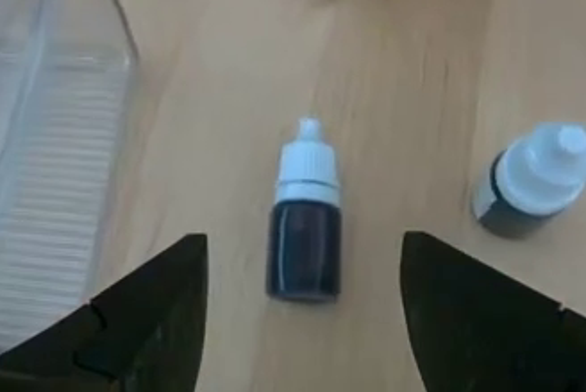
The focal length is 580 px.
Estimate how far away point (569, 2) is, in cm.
17.7
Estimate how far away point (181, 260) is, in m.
0.091
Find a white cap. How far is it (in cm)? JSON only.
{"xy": [308, 165], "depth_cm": 15.2}
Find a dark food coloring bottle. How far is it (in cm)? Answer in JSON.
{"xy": [304, 267], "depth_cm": 14.3}
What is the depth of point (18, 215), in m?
0.175
